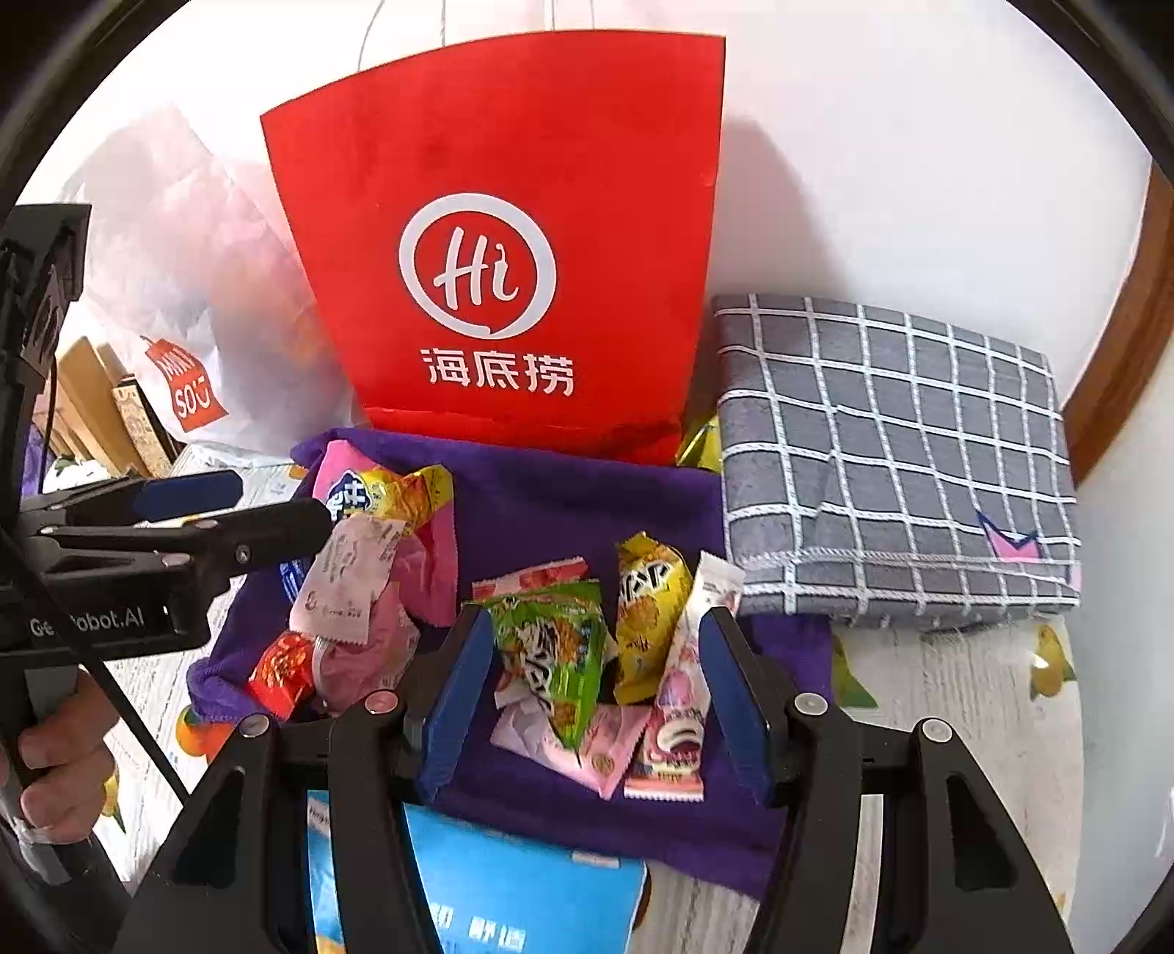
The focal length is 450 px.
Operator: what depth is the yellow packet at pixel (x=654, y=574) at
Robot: 20.7 centimetres
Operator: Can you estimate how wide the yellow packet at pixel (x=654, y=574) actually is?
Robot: 2.8 centimetres
